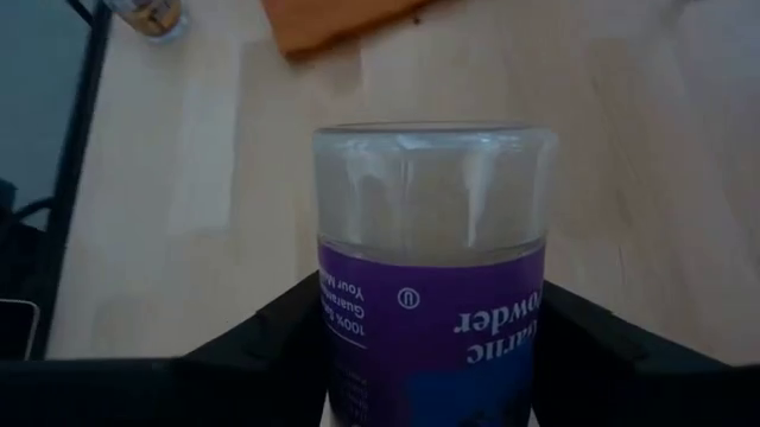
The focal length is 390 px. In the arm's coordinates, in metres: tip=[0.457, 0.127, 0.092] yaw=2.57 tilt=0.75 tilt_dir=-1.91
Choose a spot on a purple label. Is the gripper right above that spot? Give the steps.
Purple label: at (431, 325)
Spot straight below the gripper: (420, 281)
Offset right in the image: about 0.007 m
Offset up in the image: about -0.016 m
Image right, in the arm's axes = (cos(yaw), sin(yaw)) = (cos(2.57), sin(2.57)) = (-0.841, 0.541)
Image up, in the arm's axes = (-sin(yaw), cos(yaw)) = (-0.541, -0.841)
Move = offset right * image right + offset up * image up = 0.007 * (-0.841, 0.541) + (-0.016) * (-0.541, -0.841) = (0.003, 0.017) m
Goal = tip + move = (0.457, 0.127) + (0.003, 0.017) = (0.460, 0.144) m
Distance to move = sqrt(0.003^2 + 0.017^2) = 0.017 m
Lined up (within 0.02 m)? 0.017 < 0.02, so yes
